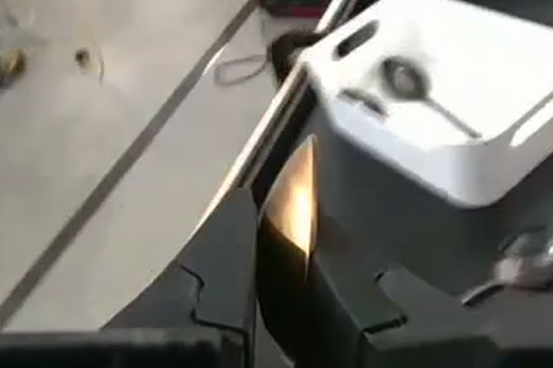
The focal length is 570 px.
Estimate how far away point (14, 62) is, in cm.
281.3
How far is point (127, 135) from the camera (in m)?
2.107
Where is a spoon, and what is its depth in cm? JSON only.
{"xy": [531, 267], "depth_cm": 37.5}
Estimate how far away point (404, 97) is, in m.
0.538
